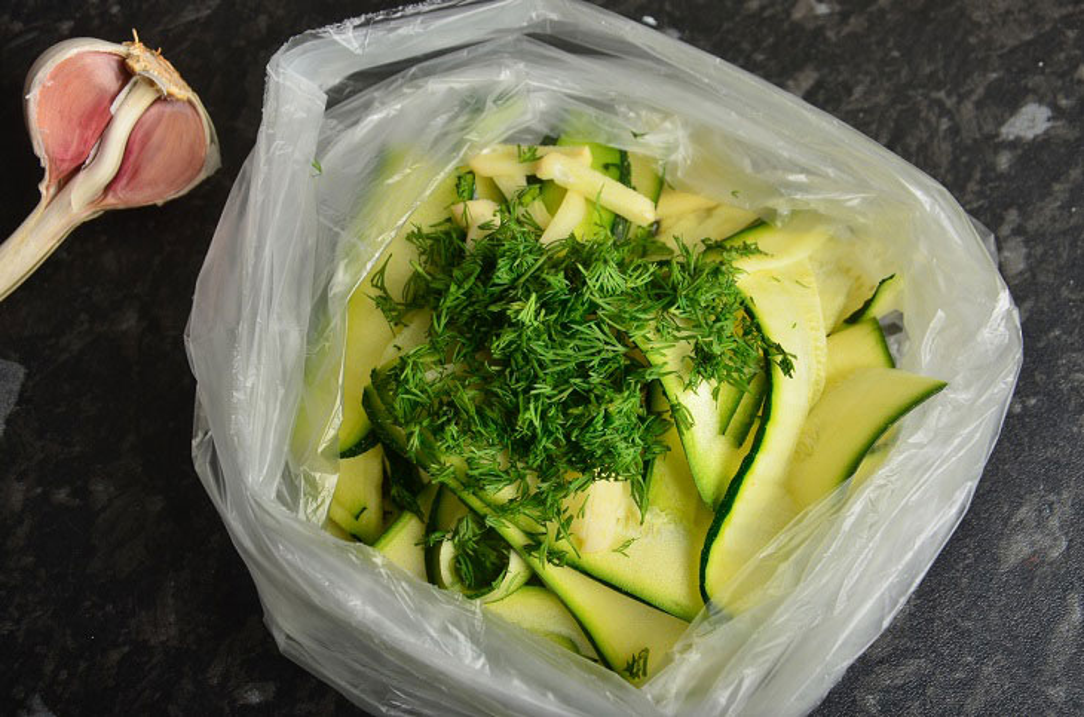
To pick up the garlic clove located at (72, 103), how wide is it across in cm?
2.2
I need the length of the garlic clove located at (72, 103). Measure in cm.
4.1
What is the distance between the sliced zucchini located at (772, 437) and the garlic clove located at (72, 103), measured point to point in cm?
19.0
